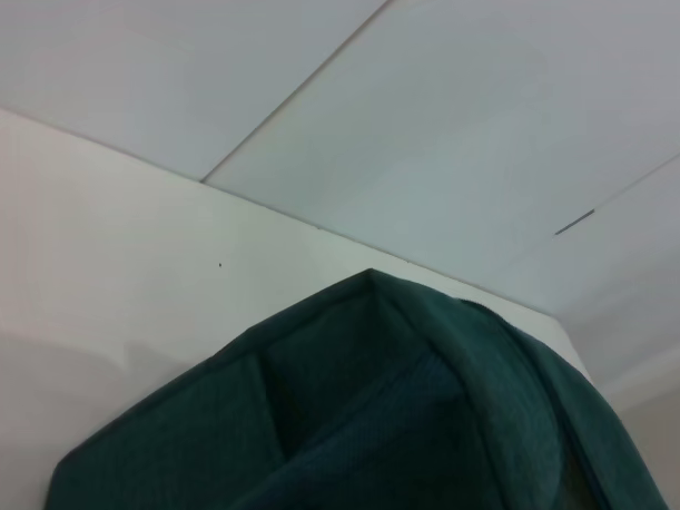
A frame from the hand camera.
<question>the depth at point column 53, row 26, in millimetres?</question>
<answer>334 mm or so.</answer>
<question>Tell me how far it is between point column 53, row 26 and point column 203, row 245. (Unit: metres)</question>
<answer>My estimate is 0.152 m.</answer>
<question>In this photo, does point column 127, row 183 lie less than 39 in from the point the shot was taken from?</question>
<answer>yes</answer>
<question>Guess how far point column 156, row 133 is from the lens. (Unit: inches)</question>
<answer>Looks like 16.3 in.</answer>
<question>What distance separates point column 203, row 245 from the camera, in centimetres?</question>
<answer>The depth is 43.0 cm.</answer>
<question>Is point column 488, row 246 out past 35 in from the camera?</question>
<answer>no</answer>
